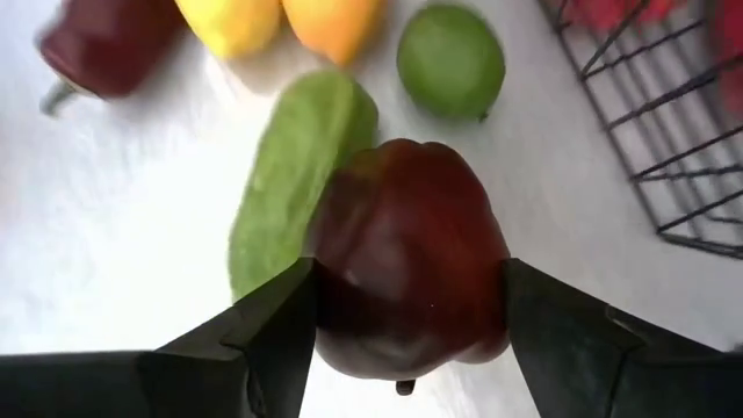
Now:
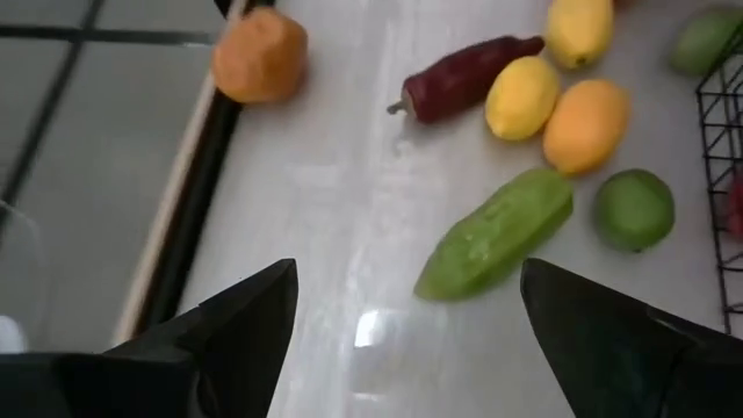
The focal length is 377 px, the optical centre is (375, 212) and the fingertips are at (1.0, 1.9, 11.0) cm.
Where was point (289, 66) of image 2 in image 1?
out of view
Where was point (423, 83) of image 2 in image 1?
[72, 37]
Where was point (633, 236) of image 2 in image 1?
[465, 101]
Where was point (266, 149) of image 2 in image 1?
out of view
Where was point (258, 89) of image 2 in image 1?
out of view
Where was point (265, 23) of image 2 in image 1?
out of view
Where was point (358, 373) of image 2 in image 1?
out of view
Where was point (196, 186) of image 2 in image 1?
out of view
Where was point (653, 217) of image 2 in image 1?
[474, 66]
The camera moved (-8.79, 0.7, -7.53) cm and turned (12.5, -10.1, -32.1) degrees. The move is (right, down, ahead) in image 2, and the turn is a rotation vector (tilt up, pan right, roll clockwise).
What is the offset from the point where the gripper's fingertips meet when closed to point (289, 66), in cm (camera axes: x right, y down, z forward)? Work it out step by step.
Match in image 1: out of view, so can't triangulate
Depth by eye ≈ 30.7 cm
Right of the camera = (x - centre x) · depth / focal length = (289 - 375) · 30.7 / 377 = -7.0 cm
Down from the camera = (y - centre y) · depth / focal length = (66 - 212) · 30.7 / 377 = -11.9 cm
Offset = (right, down, depth) - fingertips = (-7.0, -11.9, 30.7) - (1.0, 1.9, 11.0) = (-8.0, -13.8, 19.7) cm
Between the fingers? no
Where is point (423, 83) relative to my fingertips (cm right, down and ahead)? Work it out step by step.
Match in image 1: (72, 37)
Lens distortion: small
With the camera's turn undone = (72, 37) rotated by (-12.5, 10.1, 32.1) degrees = (278, 45)
Shift in x = 278 - 423 = -145 px
Pixels from centre = 278 - 375 = -97 px
Depth = (focal length · move right - pixels from centre · move ahead) / shift = (377 · (-8.79) - (-97) · (-7.53)) / (-145) = (-3313.83 - 730.41) / (-145) = -4044.24 / (-145) = 27.9 cm
Right of the camera = (x - centre x) · depth / focal length = (423 - 375) · 27.9 / 377 = 3.6 cm
Down from the camera = (y - centre y) · depth / focal length = (83 - 212) · 27.9 / 377 = -9.5 cm
Offset = (right, down, depth) - fingertips = (3.6, -9.5, 27.9) - (1.0, 1.9, 11.0) = (2.6, -11.4, 16.9) cm
Between the fingers? no
